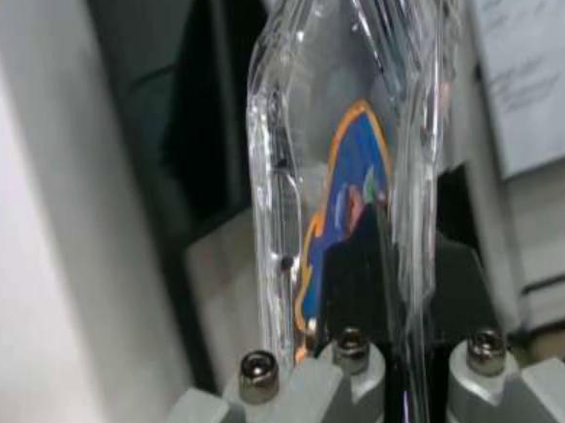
| dist the surface at (193, 89) to the surface at (560, 208) | 2307 millimetres |
| depth reading for the surface at (100, 205) | 838 millimetres |
| distance camera to the surface at (40, 380) | 760 millimetres |
| straight-line distance the surface at (40, 380) to the surface at (100, 205) | 222 millimetres |
| estimated depth of the surface at (193, 89) | 857 millimetres |
